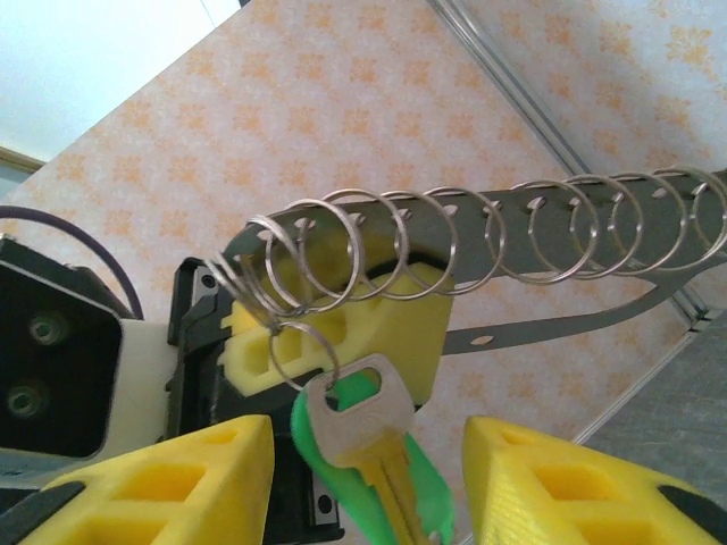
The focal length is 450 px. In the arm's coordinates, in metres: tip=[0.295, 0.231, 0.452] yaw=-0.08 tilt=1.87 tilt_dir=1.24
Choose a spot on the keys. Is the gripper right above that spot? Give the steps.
Keys: at (381, 436)
Going straight down, the gripper lands at: (369, 435)
Offset right in the image ≈ 0.001 m
Offset up in the image ≈ 0.000 m
Image right, in the arm's axes = (cos(yaw), sin(yaw)) = (cos(-0.08), sin(-0.08)) = (0.997, -0.080)
Image up, in the arm's axes = (-sin(yaw), cos(yaw)) = (0.080, 0.997)
Move = offset right × image right + offset up × image up = 0.001 × (0.997, -0.080) + 0.000 × (0.080, 0.997) = (0.001, 0.000) m
New position = tip + move = (0.295, 0.231) + (0.001, 0.000) = (0.296, 0.231) m
Distance to move = √(0.001² + 0.000²) = 0.001 m
Lined up (within 0.02 m)? 0.001 < 0.02, so yes
